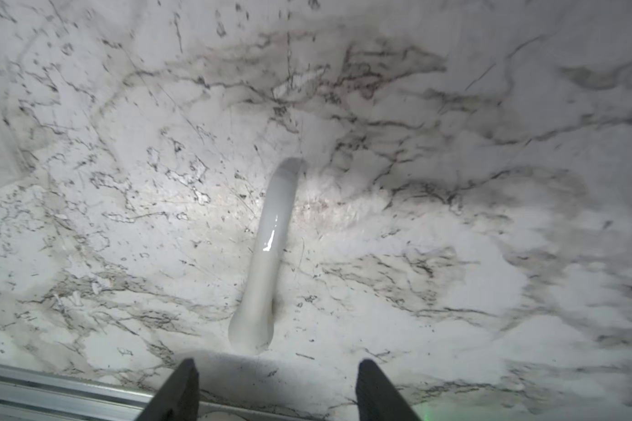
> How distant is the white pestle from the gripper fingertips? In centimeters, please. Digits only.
6.4
